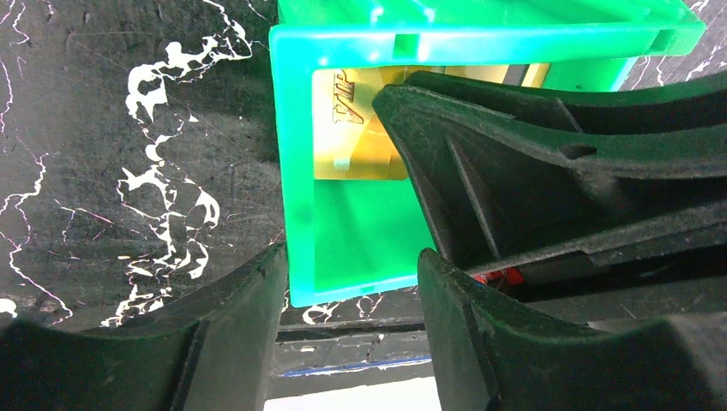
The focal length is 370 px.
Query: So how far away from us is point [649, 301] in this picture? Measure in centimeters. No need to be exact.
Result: I'd say 10 centimeters.
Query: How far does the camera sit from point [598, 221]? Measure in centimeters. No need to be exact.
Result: 10 centimeters, roughly.
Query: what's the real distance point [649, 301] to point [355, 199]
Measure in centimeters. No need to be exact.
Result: About 13 centimeters, straight-line.
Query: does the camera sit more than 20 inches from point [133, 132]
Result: No
